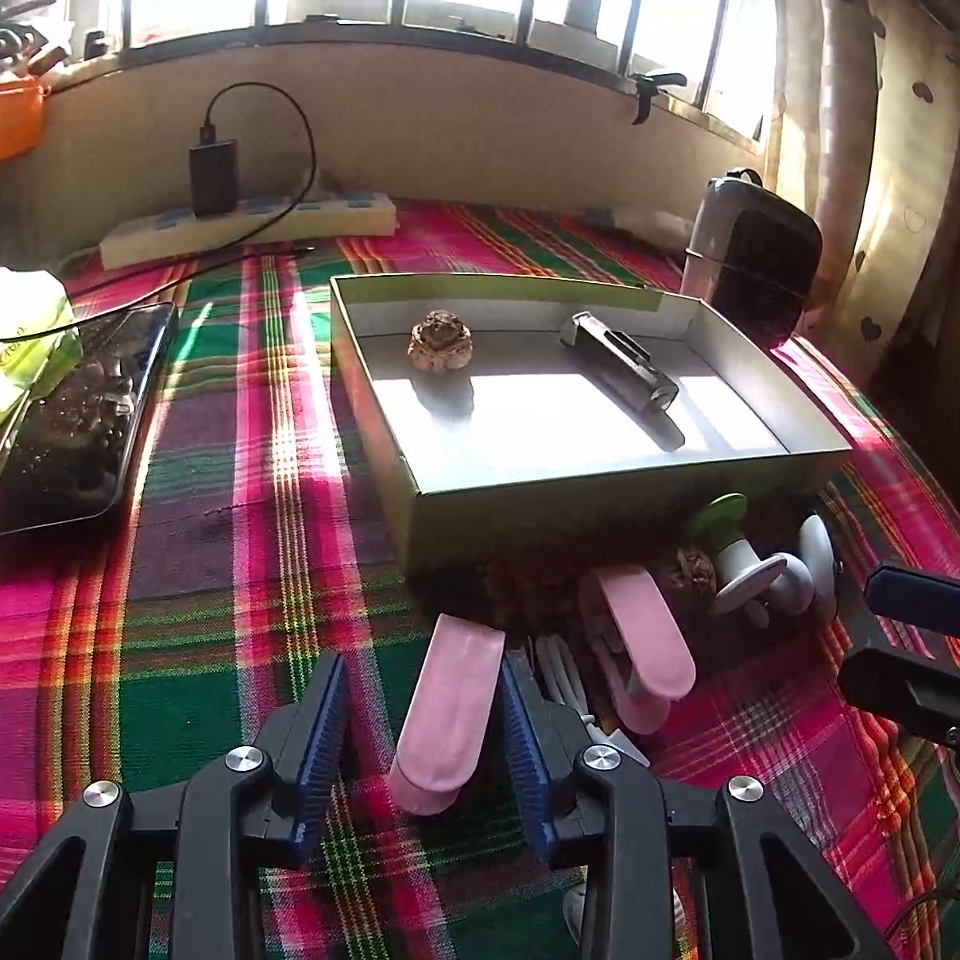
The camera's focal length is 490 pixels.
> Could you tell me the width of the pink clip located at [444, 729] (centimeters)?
Around 2 centimeters across.
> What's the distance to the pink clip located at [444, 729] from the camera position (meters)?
Close to 0.10 meters.
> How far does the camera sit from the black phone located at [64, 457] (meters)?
It's roughly 0.15 meters from the lens.
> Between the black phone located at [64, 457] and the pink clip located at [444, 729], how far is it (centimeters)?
Around 17 centimeters, point to point.
